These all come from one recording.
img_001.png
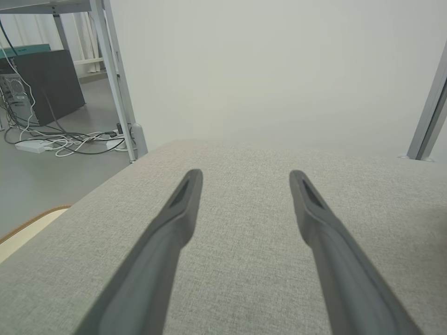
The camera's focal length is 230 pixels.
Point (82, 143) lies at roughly 134.3 centimeters from the camera.
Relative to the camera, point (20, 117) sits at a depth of 160.5 centimeters.
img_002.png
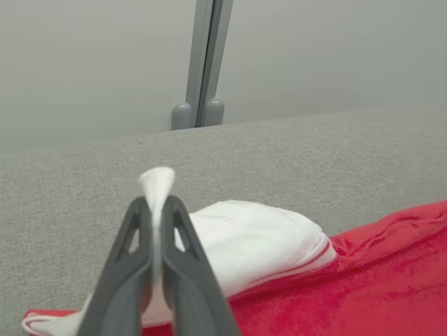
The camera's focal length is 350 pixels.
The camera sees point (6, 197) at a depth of 25.4 centimeters.
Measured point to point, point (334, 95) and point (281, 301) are 66.4 centimeters apart.
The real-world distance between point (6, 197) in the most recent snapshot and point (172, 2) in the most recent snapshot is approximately 40.5 centimeters.
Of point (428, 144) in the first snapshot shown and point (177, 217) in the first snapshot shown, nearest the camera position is point (177, 217) in the first snapshot shown.
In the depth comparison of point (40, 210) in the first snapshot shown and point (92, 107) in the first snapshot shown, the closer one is point (40, 210) in the first snapshot shown.
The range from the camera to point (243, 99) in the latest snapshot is 71.2 centimeters.
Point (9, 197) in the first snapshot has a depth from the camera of 101.1 centimeters.
